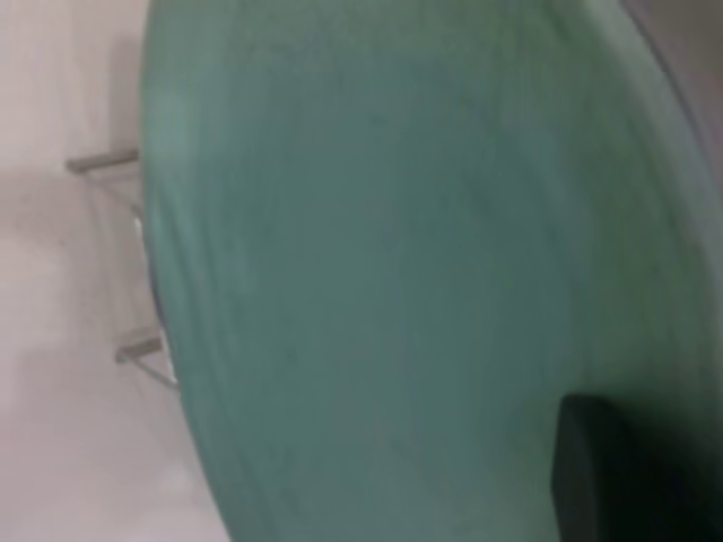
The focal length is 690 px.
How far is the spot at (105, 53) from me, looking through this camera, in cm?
29.9cm
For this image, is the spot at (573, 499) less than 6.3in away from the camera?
yes
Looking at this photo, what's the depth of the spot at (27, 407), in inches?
11.7in
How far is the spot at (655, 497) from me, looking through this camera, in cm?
9.2cm
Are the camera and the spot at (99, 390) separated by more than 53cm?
no
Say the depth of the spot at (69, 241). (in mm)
299mm
